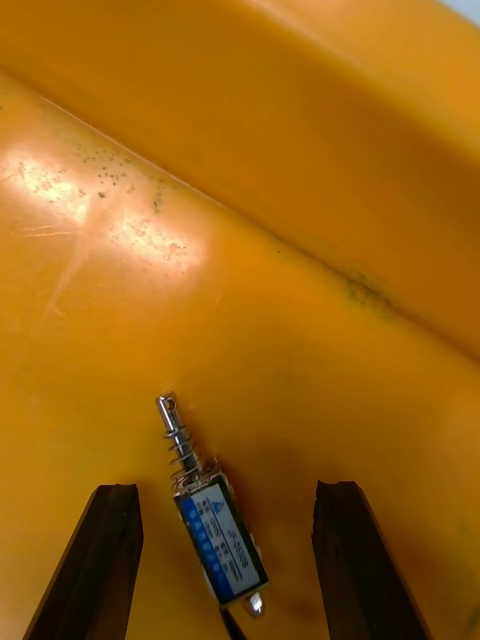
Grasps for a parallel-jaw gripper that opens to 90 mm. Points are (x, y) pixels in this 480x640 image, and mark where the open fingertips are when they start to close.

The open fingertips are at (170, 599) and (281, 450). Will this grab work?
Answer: Yes

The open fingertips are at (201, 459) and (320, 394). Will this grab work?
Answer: No

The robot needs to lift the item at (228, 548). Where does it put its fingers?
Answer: [[147, 527], [272, 468]]

